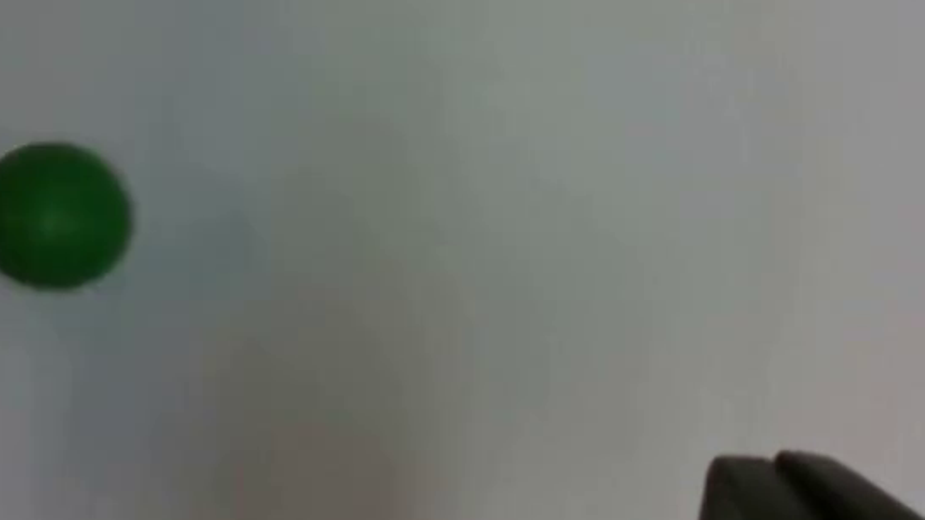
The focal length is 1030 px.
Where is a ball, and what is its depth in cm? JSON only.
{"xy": [50, 213], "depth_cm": 29.0}
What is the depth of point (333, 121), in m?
0.343
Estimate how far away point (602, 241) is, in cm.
33.4
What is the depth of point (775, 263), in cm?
33.4
